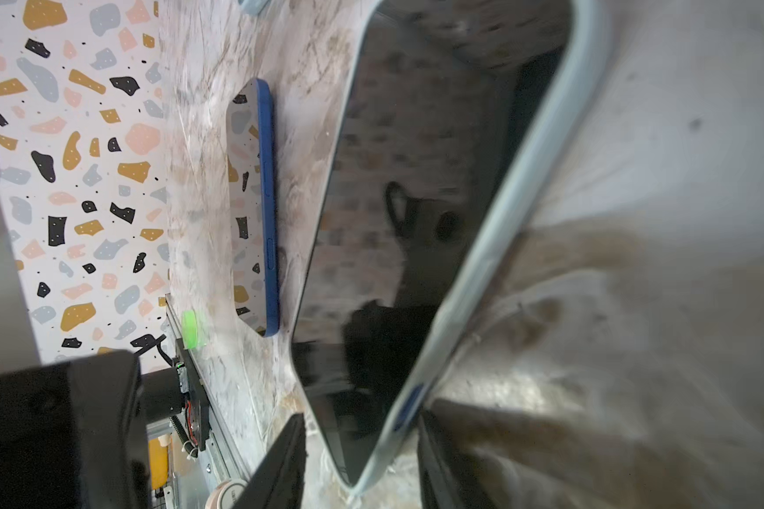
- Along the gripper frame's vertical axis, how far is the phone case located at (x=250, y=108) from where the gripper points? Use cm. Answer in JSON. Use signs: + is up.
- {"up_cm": 8.5}
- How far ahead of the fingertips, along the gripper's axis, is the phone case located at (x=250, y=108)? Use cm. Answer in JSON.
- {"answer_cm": 13.2}
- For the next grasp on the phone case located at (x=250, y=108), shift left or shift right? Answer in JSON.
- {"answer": "left"}
